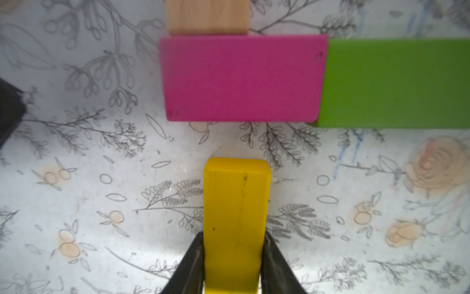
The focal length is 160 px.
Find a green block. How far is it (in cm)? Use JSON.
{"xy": [396, 82], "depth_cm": 6.0}
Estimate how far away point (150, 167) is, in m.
0.088
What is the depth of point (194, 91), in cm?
6.3
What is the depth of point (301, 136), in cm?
8.2
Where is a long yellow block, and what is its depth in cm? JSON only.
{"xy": [236, 216], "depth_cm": 7.9}
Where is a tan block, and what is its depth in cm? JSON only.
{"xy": [207, 16], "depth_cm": 5.7}
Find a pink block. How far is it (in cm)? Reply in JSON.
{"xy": [243, 78], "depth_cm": 6.1}
